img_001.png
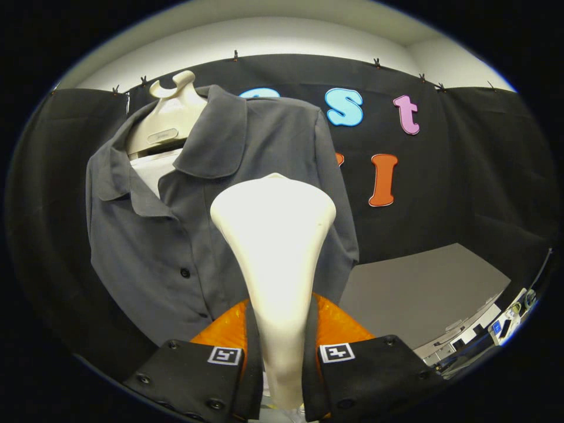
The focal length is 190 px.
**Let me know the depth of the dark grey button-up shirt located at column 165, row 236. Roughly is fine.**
About 0.19 m

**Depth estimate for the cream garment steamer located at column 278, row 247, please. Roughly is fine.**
About 0.11 m

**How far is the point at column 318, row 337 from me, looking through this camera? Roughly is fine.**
About 0.08 m

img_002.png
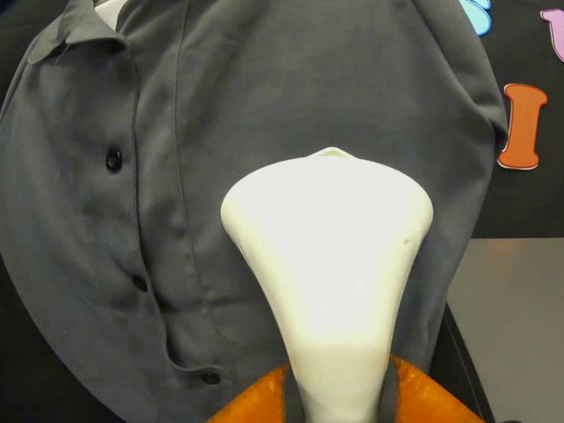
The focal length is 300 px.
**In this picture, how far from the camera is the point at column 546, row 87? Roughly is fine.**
About 0.60 m

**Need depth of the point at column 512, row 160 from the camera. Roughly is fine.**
About 0.74 m

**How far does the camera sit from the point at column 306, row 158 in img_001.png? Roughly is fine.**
About 0.21 m

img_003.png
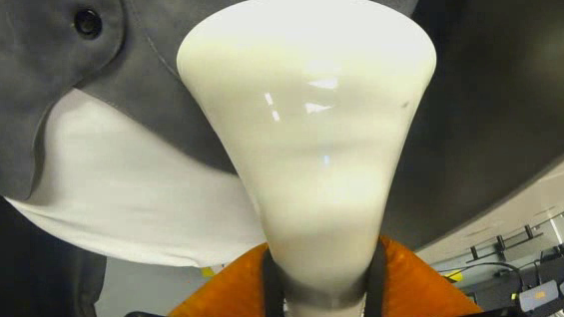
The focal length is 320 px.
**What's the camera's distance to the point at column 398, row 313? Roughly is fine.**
About 0.09 m

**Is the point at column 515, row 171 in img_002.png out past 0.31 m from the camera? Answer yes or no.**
Yes

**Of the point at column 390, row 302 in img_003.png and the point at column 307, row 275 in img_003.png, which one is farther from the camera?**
The point at column 307, row 275 in img_003.png

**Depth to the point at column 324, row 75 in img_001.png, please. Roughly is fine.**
About 0.72 m

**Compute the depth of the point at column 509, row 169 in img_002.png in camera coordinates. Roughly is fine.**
About 0.75 m

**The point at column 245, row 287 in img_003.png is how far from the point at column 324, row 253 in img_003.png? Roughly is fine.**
About 0.03 m

